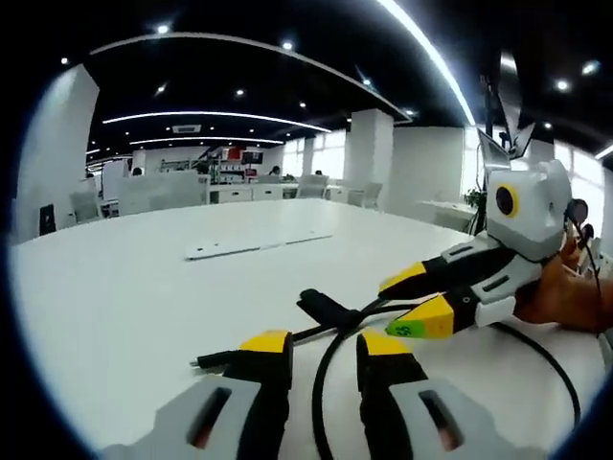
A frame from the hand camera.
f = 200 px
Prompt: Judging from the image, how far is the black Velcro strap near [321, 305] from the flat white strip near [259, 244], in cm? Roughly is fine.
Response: 20 centimetres

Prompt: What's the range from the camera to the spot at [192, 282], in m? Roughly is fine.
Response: 0.21 metres

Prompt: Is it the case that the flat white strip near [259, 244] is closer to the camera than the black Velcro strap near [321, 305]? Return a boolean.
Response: false

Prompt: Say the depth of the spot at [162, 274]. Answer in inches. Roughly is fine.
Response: 8 inches

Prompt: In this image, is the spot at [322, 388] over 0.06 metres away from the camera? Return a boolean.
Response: true

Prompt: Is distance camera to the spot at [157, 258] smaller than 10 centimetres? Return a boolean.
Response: false

